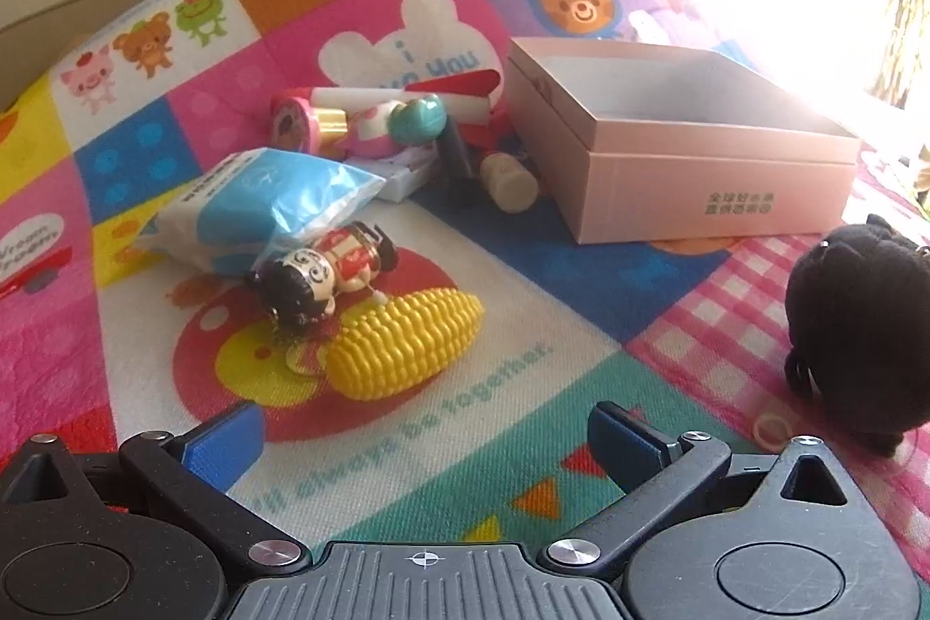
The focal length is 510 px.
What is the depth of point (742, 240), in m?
0.253
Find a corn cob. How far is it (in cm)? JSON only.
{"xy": [405, 349], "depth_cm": 17.2}
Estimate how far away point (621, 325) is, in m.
0.208
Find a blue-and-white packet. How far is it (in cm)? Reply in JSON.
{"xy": [259, 213], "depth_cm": 21.7}
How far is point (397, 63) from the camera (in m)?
0.402
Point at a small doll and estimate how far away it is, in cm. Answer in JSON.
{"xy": [320, 268], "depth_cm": 21.1}
